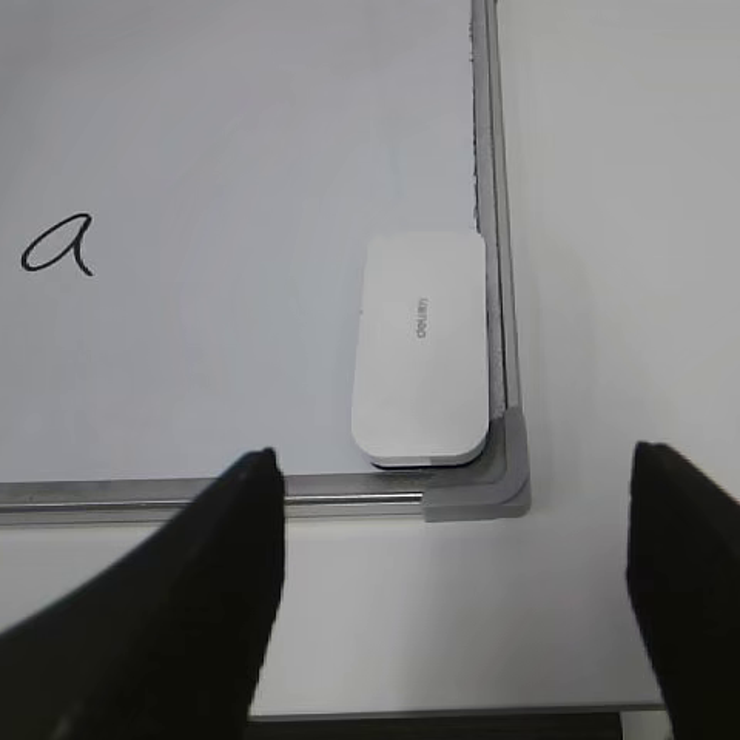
The lateral move that lines the hand up with the grey corner cap is 2 centimeters to the right.
Ignoring sideways offset, the grey corner cap is ahead of the fingertips along the approach axis by 17 centimeters.
